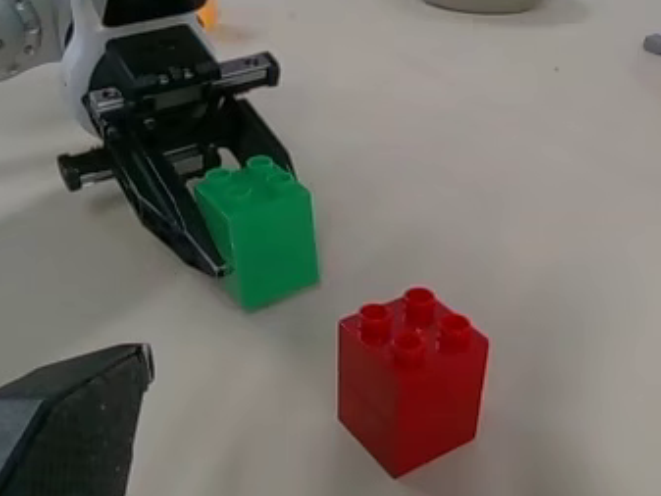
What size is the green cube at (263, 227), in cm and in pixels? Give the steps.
Real size: about 4.8 cm
Edges: (244, 169), (286, 294)
Size in the image = sqrt((286 - 244)^2 + (294 - 169)^2) = 132 px
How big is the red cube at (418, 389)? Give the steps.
Real size: about 4.9 cm
Edges: (376, 304), (449, 450)
Size in the image = sqrt((449 - 376)^2 + (450 - 304)^2) = 163 px
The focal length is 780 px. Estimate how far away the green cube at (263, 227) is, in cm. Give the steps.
Depth = focal length * real size / size in the image = 780 * 4.8 / 132 = 28.4 cm
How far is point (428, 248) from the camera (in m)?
0.33
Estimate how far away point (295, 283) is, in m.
0.29
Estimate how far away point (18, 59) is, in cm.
34.1
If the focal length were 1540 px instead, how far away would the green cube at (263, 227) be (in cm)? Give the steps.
Depth = focal length * real size / size in the image = 1540 * 4.8 / 132 = 56.0 cm
